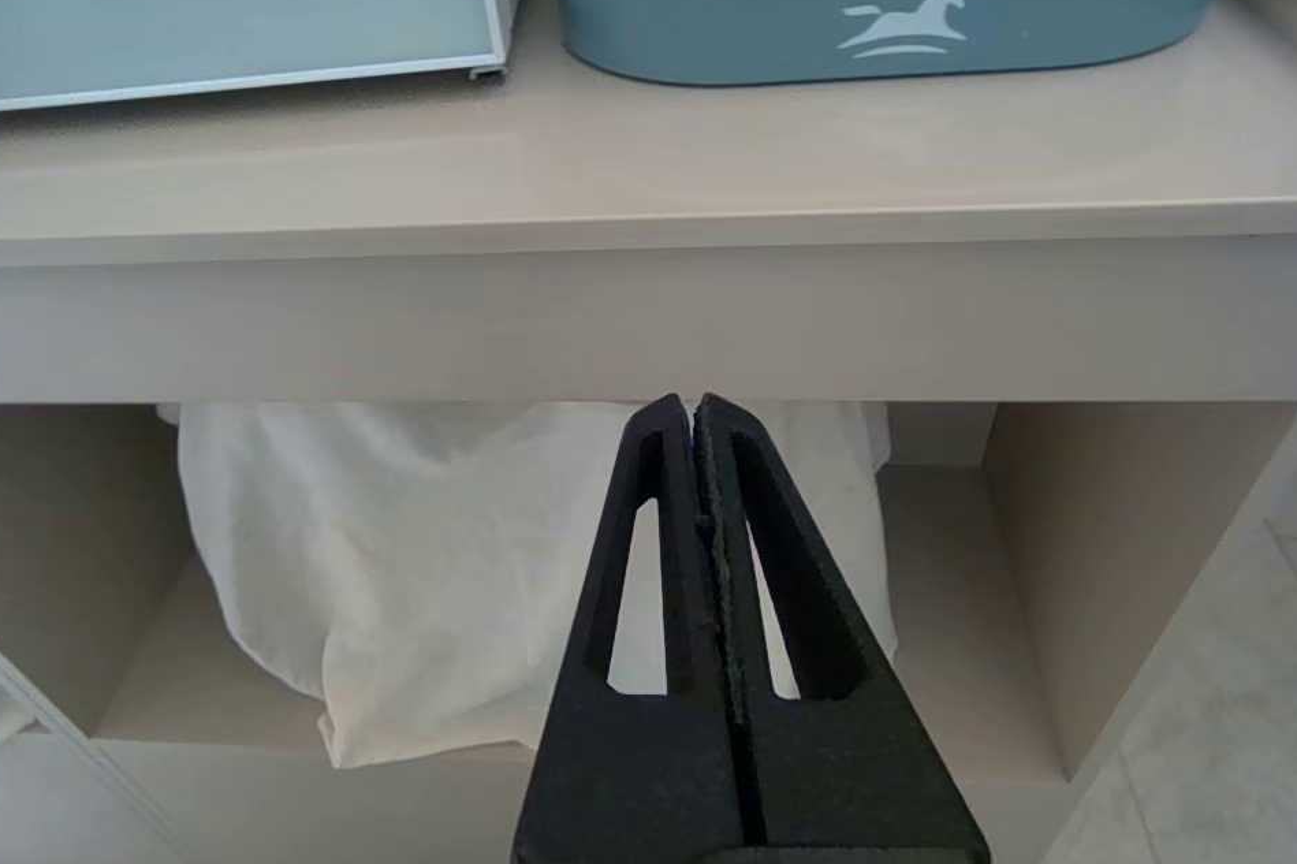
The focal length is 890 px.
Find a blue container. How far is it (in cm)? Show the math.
Position in the image: (697, 32)
Edge pixels: (565, 32), (1191, 32)
Span in the image = 1191 - 565 = 626 px
Real span ≈ 30.1 cm
Depth = focal length × real span / span in the image = 890 × 30.1 / 626 = 42.8 cm
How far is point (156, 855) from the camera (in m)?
0.981
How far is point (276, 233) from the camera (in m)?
0.368
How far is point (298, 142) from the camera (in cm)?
42.3
